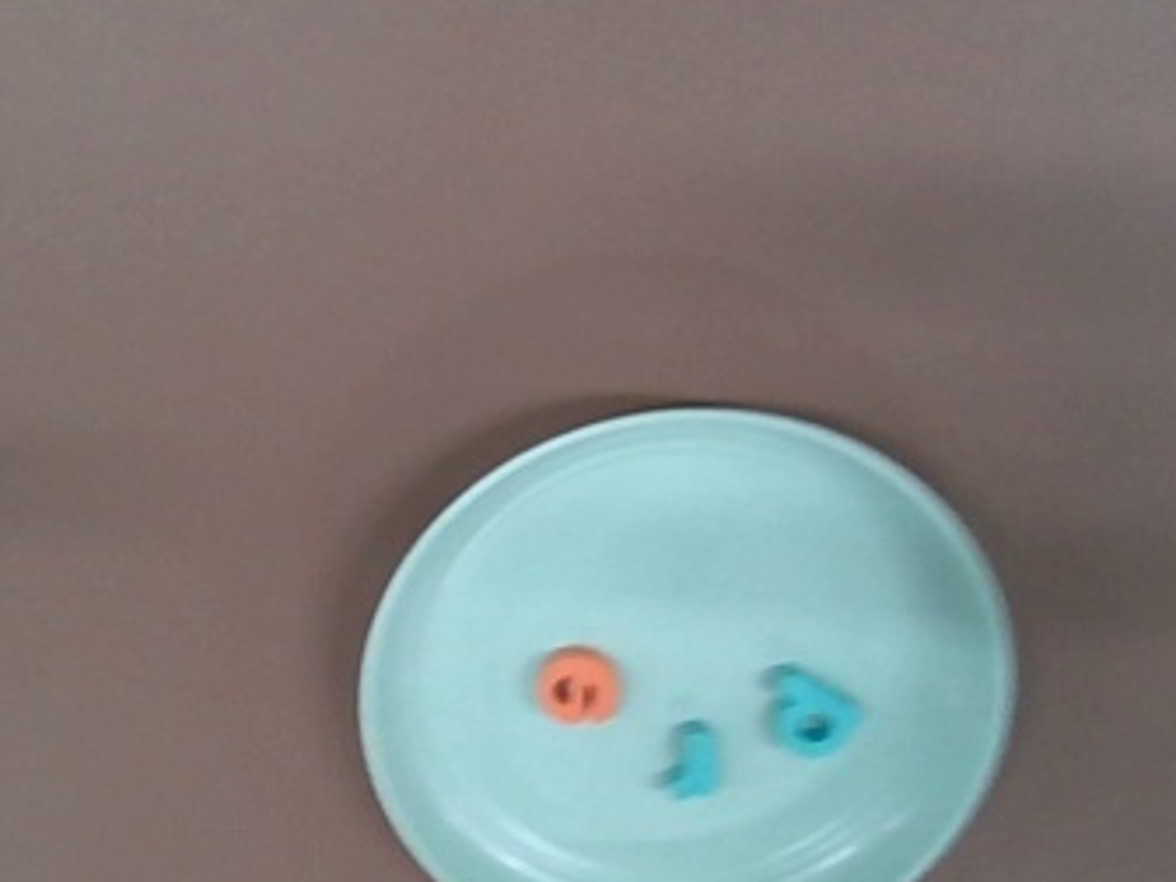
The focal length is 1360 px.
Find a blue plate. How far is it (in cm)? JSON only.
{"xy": [796, 614], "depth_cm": 42.7}
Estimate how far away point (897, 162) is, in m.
0.378
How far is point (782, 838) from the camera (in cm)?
45.6
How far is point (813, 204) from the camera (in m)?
0.383
